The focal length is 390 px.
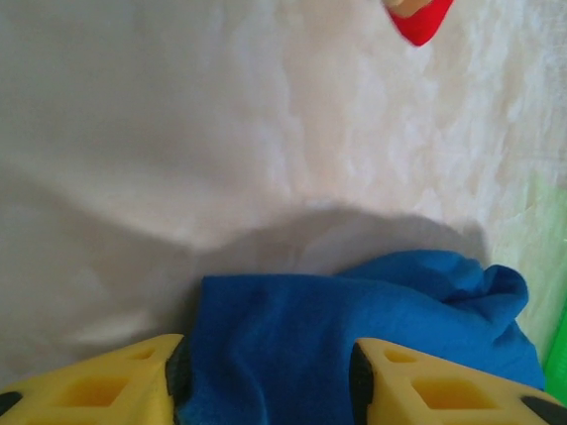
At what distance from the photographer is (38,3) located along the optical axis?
74 mm

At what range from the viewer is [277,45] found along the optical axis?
11.7cm

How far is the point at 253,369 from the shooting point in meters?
0.115

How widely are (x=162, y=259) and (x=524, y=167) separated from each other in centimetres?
30.1

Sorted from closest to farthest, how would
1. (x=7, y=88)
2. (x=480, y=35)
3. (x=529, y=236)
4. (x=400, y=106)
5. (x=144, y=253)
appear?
(x=7, y=88), (x=144, y=253), (x=400, y=106), (x=480, y=35), (x=529, y=236)

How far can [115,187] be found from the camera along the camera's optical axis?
0.303 feet

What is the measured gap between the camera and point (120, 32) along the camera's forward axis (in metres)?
0.086

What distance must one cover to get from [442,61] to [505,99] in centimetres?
9.0

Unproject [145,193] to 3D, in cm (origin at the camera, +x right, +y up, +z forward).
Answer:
(-3.5, 0.5, 9.8)

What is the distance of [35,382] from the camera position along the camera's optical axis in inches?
2.59

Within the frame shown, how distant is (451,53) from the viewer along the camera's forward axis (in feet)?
0.629

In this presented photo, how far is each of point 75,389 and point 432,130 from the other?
0.183 meters

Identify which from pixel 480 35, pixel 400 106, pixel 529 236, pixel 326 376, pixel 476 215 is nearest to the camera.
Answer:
pixel 326 376

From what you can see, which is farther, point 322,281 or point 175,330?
point 322,281

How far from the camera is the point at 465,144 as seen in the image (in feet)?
0.732

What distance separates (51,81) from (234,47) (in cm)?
4.9

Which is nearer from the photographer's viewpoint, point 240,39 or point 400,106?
point 240,39

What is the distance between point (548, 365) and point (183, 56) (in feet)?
2.117

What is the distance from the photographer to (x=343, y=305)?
0.424ft

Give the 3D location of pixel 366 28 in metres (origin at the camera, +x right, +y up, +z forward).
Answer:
(0.030, 0.068, 0.144)

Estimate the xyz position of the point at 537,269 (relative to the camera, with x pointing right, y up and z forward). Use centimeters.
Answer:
(26.2, -5.9, 40.9)

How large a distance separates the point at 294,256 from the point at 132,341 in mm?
62

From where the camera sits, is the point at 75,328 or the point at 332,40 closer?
the point at 75,328
